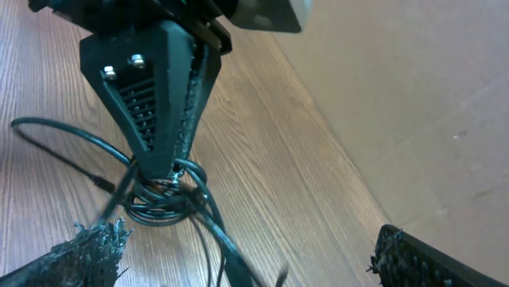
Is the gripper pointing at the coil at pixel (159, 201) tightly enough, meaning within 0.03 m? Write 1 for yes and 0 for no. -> 0
